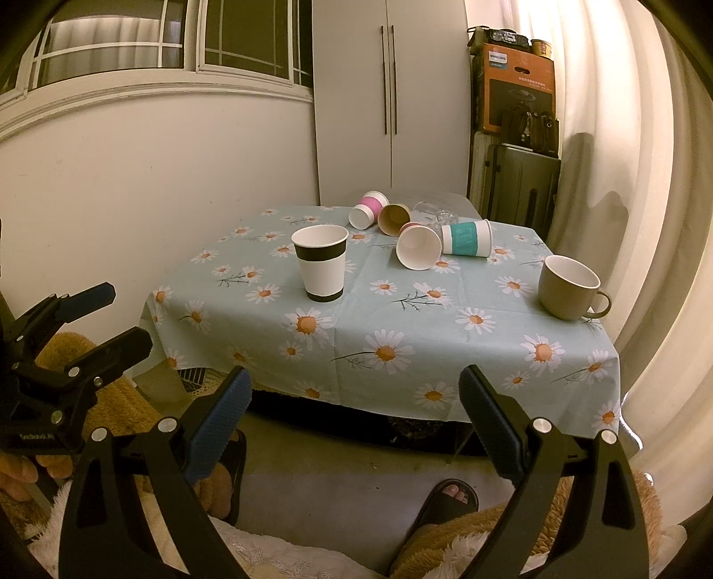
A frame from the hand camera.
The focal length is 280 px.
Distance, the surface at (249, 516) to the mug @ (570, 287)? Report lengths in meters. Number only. 0.736
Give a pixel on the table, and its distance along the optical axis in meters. (386, 311), 0.358 m
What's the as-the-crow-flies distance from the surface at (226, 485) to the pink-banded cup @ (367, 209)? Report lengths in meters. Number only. 0.683
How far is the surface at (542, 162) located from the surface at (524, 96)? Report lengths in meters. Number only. 0.417
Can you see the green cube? No
